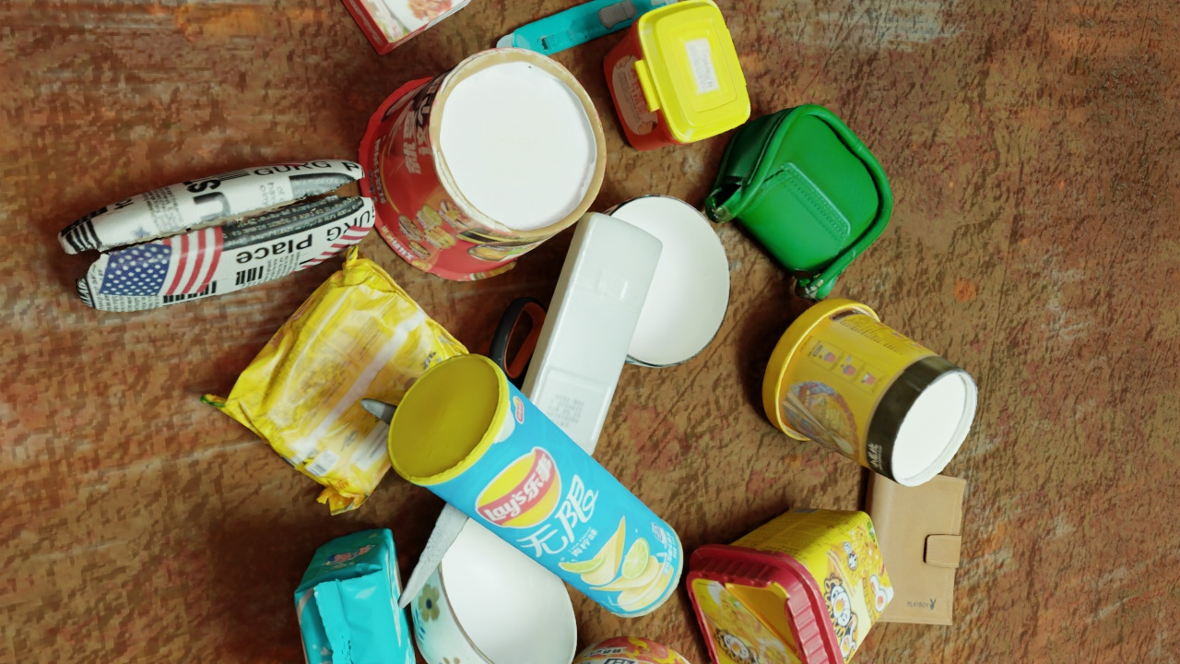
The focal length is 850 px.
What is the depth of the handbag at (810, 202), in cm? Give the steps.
Edge pixels: (736, 130), (870, 245)
Actual size ≈ 13.8 cm
Apparent size = √((870 - 736)² + (245 - 130)²) = 177 px
Depth = focal length × actual size / apparent size = 850 × 13.8 / 177 = 66.3 cm
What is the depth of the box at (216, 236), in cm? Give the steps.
Edge pixels: (76, 284), (374, 208)
Actual size ≈ 17.2 cm
Apparent size = √((374 - 76)² + (284 - 208)²) = 308 px
Depth = focal length × actual size / apparent size = 850 × 17.2 / 308 = 47.5 cm
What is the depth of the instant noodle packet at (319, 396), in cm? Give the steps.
Edge pixels: (414, 299), (278, 454)
Actual size ≈ 12.4 cm
Apparent size = √((414 - 278)² + (454 - 299)²) = 206 px
Depth = focal length × actual size / apparent size = 850 × 12.4 / 206 = 51.2 cm
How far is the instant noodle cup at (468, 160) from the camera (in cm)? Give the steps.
Edge pixels: (358, 160), (606, 162)
Actual size ≈ 15.2 cm
Apparent size = √((606 - 358)² + (162 - 160)²) = 248 px
Depth = focal length × actual size / apparent size = 850 × 15.2 / 248 = 52.1 cm
